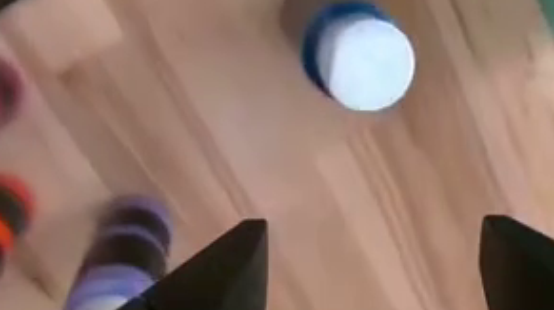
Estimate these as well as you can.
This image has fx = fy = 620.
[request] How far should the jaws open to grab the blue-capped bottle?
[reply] 2.9 cm.
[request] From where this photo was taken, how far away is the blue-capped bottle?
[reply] 17.6 cm.
